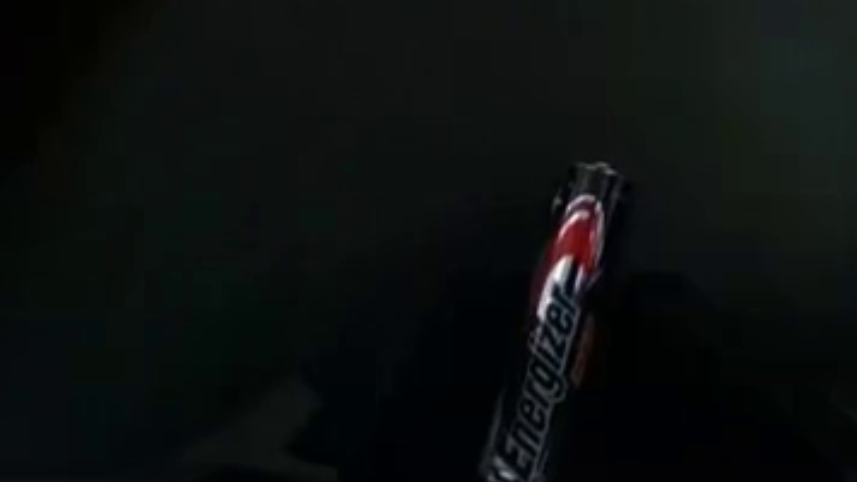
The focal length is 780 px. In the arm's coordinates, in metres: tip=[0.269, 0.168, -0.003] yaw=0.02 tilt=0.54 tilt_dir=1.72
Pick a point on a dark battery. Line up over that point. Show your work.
Dark battery: pixel (535, 406)
Going straight down, the gripper lands at: (530, 307)
Error right in the image ≈ 0.001 m
Error up in the image ≈ -0.013 m
Image right, in the arm's axes = (cos(yaw), sin(yaw)) = (cos(0.02), sin(0.02)) = (1.000, 0.020)
Image up, in the arm's axes = (-sin(yaw), cos(yaw)) = (-0.020, 1.000)
Move = error right × image right + error up × image up = 0.001 × (1.000, 0.020) + (-0.013) × (-0.020, 1.000) = (0.001, -0.013) m
Goal = tip + move = (0.269, 0.168) + (0.001, -0.013) = (0.270, 0.155) m
Length of the move = √(0.001² + (-0.013)²) = 0.013 m
Lined up already (within 0.02 m)? 0.013 < 0.02, so yes
